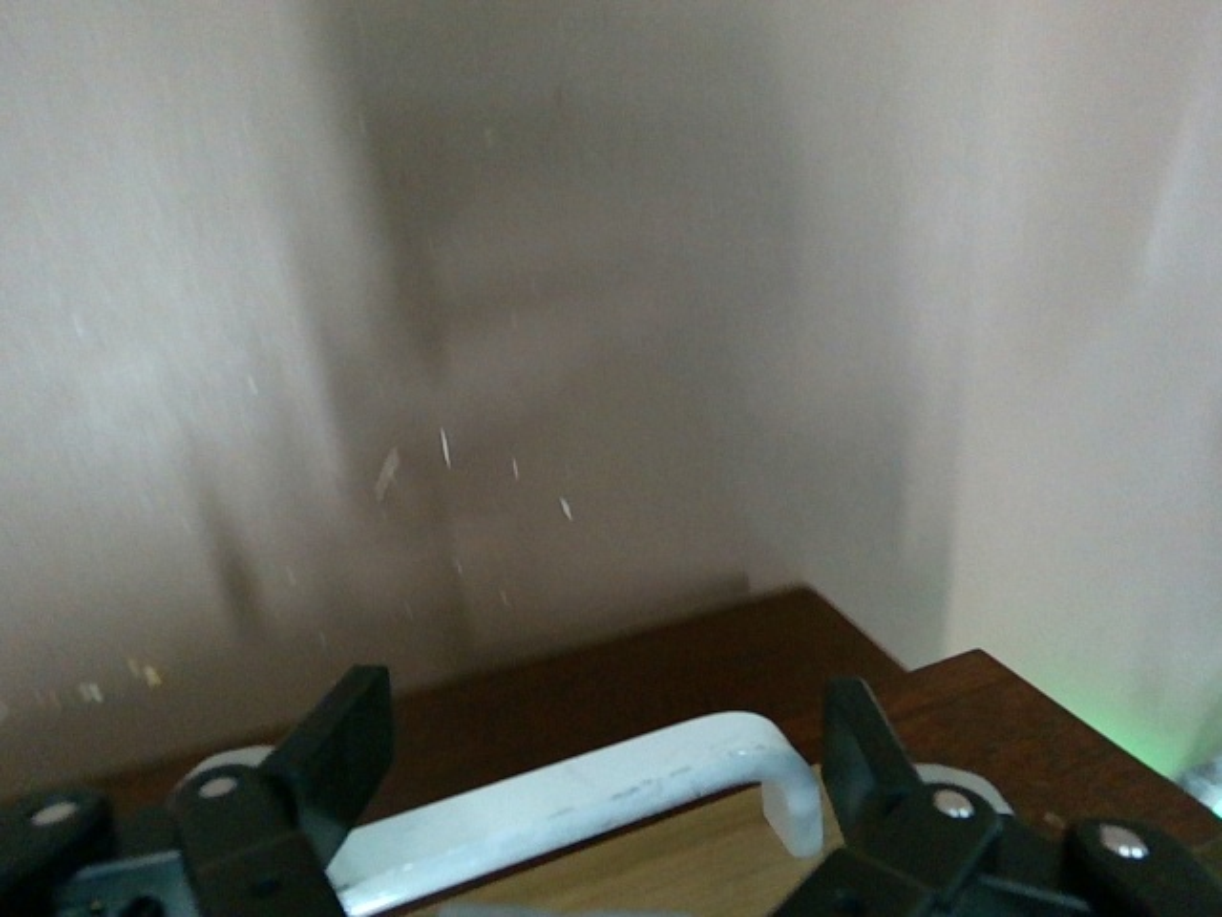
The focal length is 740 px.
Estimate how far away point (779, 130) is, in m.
0.26
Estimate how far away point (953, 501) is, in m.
0.34
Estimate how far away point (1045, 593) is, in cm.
37.8
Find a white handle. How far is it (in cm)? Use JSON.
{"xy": [611, 791], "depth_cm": 12.8}
